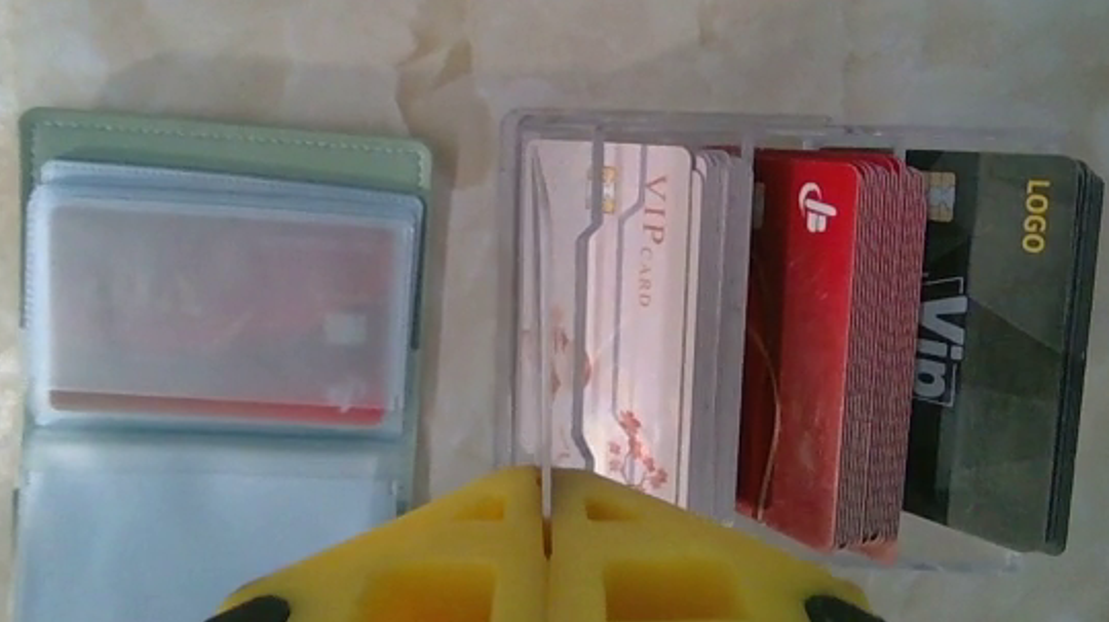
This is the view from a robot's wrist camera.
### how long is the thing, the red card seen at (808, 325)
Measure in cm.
8.7 centimetres.

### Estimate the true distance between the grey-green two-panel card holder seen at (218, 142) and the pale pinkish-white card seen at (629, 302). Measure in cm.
11.3 centimetres.

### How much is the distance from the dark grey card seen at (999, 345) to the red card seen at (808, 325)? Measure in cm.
4.1 centimetres.

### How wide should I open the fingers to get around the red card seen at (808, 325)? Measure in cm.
3.5 centimetres.

